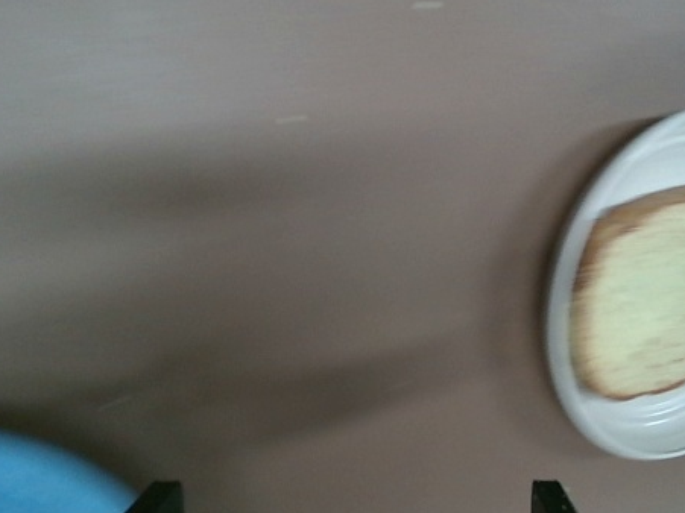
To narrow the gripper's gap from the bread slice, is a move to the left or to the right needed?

right

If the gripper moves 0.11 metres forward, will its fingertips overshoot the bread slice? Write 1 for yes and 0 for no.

0

